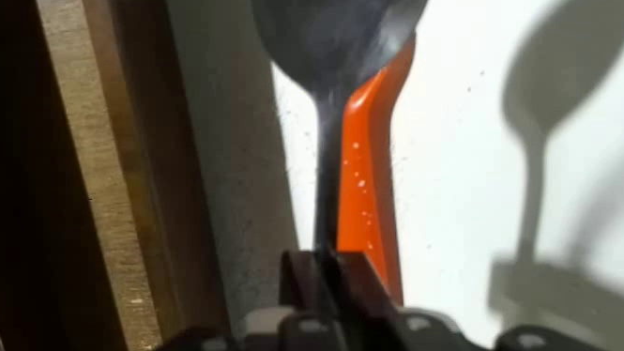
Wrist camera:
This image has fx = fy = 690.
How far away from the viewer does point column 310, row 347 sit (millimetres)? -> Estimated at 120 millimetres.
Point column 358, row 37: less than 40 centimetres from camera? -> yep
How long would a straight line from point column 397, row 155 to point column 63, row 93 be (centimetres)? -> That's roughly 12.1 centimetres.
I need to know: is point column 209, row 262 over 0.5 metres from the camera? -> nope
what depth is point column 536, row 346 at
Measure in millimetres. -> It's roughly 126 millimetres from the lens.
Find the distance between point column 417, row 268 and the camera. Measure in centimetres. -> About 25.8 centimetres.
